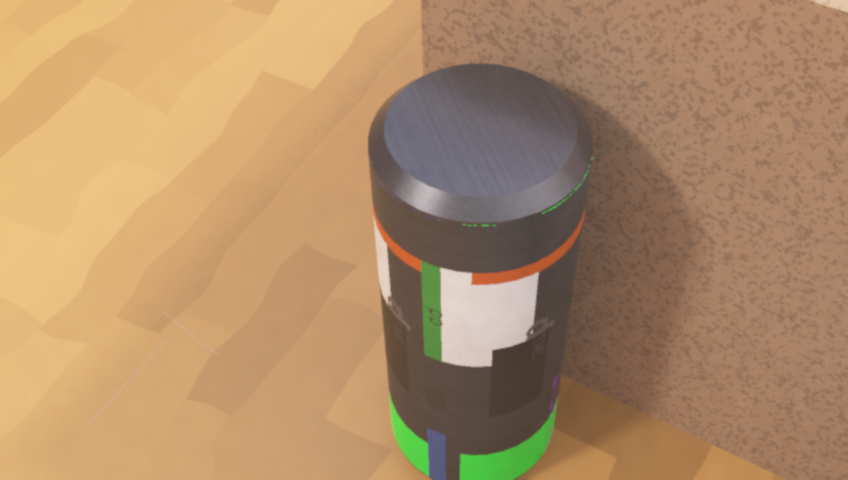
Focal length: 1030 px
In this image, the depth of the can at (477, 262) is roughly 0.237 m.
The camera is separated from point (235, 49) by 0.470 m.
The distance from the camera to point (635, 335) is 0.317 m.
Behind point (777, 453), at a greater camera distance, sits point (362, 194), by 0.090 m.
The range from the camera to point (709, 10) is 0.224 m.
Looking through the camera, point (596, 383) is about 0.346 m away.
